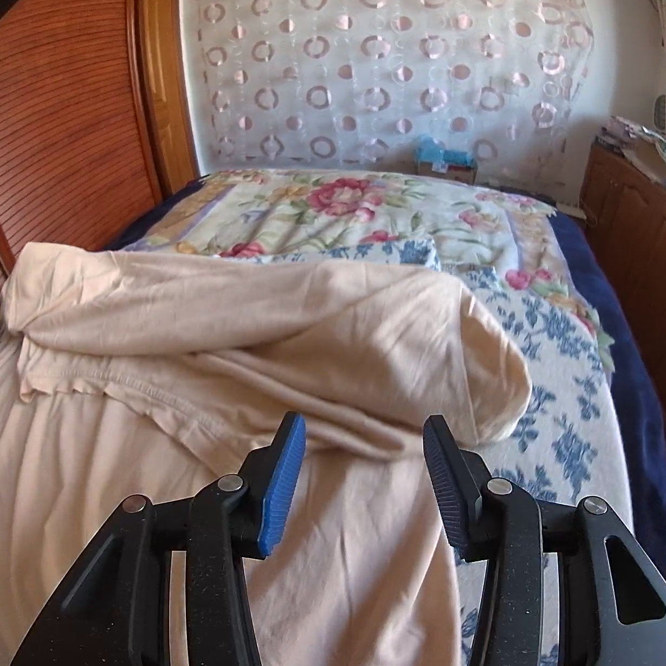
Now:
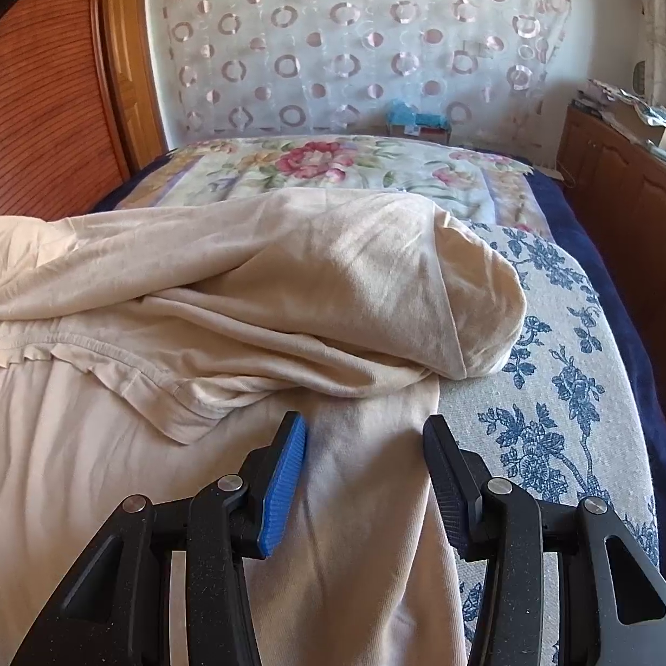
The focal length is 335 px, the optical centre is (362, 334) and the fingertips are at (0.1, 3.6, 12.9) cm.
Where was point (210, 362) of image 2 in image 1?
[263, 420]
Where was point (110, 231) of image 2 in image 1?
[156, 275]
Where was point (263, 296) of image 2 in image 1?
[312, 368]
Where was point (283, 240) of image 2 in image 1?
[331, 322]
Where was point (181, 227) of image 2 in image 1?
[231, 288]
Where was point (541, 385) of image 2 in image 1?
[541, 449]
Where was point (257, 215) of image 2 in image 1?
[304, 289]
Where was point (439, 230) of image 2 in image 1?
[464, 317]
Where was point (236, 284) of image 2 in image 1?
[286, 352]
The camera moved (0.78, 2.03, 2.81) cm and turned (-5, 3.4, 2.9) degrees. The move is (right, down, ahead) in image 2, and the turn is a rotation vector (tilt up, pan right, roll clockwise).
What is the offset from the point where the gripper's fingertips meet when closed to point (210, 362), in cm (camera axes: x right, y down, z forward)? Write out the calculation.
Same point in image 1: (263, 420)
Lens distortion: too large to triangulate
Estimated depth: about 13.0 cm
Right of the camera: about -6.4 cm
Down from the camera: about 1.1 cm
Offset = (right, down, depth) - fingertips = (-6.4, 1.1, 13.0) - (0.1, 3.6, 12.9) = (-6.5, -2.5, 0.1) cm
Between the fingers? no
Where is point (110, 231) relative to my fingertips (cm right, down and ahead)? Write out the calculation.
Same point in image 1: (156, 275)
Lens distortion: too large to triangulate
Estimated depth: about 19.3 cm
Right of the camera: about -19.2 cm
Down from the camera: about -7.9 cm
Offset = (right, down, depth) - fingertips = (-19.2, -7.9, 19.3) - (0.1, 3.6, 12.9) = (-19.3, -11.5, 6.4) cm
Between the fingers? no
